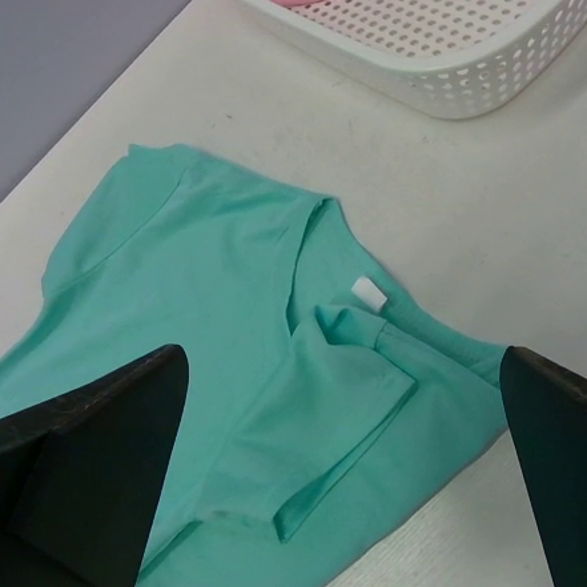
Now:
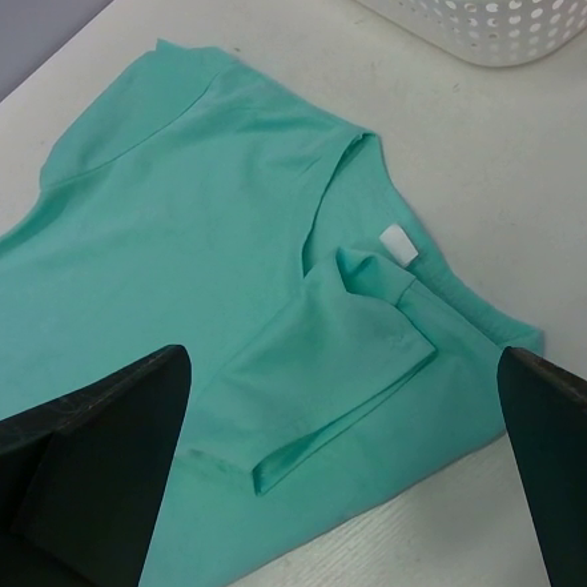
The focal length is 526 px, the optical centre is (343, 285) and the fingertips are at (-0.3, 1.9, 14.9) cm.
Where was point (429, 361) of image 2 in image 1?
[412, 393]
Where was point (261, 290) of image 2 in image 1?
[256, 352]
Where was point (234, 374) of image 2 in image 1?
[244, 435]
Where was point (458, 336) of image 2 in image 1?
[433, 366]
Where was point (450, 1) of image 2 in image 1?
[407, 75]
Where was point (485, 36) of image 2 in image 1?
[443, 97]
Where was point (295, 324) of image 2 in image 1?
[289, 380]
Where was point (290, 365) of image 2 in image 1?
[291, 418]
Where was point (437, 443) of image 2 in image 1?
[430, 467]
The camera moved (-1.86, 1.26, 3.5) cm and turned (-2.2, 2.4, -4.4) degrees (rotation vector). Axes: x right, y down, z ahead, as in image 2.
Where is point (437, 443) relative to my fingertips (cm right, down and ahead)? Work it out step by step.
In image 1: (430, 467)
Lens distortion: small
Corrected for the turn = (430, 467) rotated by (2.2, -2.4, 4.4) degrees = (393, 449)
Shift in x = 393 - 437 = -44 px
Pixels from centre = 393 - 343 = 50 px
Depth = (focal length * move right - pixels from centre * move ahead) / shift = (526 * (-1.86) - 50 * 3.5) / (-44) = (-978.36 - 175) / (-44) = -1153.36 / (-44) = 26.2 cm
Right of the camera = (x - centre x) * depth / focal length = (437 - 343) * 26.2 / 526 = 4.7 cm
Down from the camera = (y - centre y) * depth / focal length = (443 - 285) * 26.2 / 526 = 7.9 cm
Offset = (right, down, depth) - fingertips = (4.7, 7.9, 26.2) - (-0.3, 1.9, 14.9) = (5.0, 6.0, 11.3) cm
Between the fingers? no
